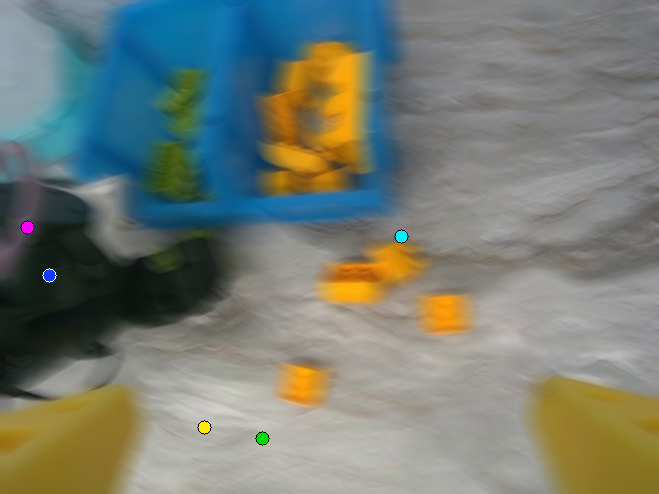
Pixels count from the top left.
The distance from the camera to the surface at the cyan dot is 38.6 centimeters.
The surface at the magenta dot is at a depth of 20.7 centimeters.
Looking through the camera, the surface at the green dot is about 36.7 centimeters away.
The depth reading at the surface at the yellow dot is 38.7 centimeters.
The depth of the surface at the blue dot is 22.8 centimeters.
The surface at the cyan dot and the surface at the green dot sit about 22.9 centimeters from each other.
